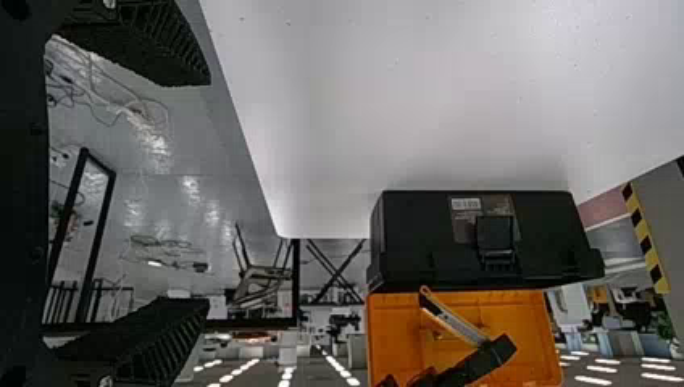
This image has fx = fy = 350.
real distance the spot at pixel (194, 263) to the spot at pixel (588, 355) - 825 centimeters.
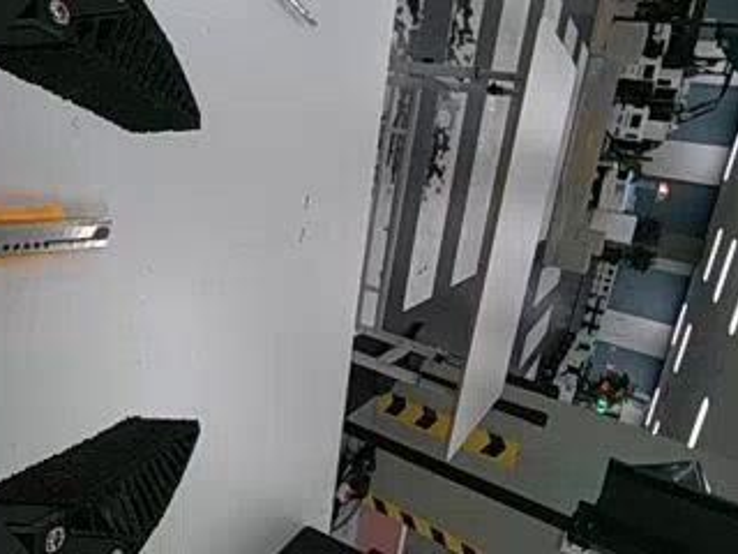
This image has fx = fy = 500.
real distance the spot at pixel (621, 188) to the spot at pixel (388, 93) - 720 centimeters.
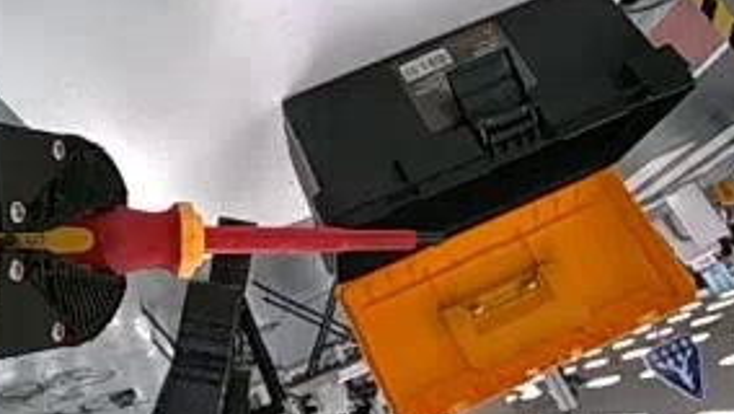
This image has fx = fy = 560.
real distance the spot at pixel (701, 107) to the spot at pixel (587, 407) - 422 centimeters.
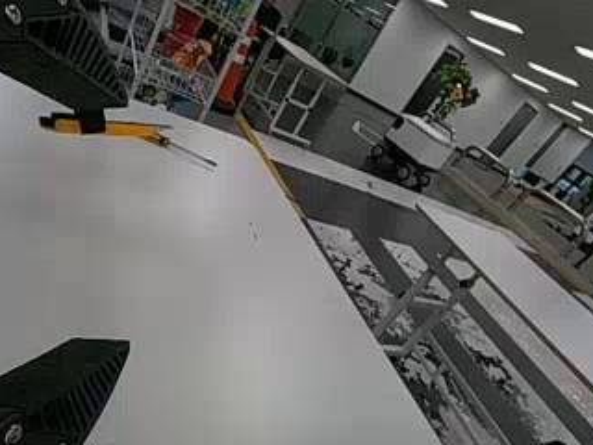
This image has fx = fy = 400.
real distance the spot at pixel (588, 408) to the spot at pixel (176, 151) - 308 centimeters.
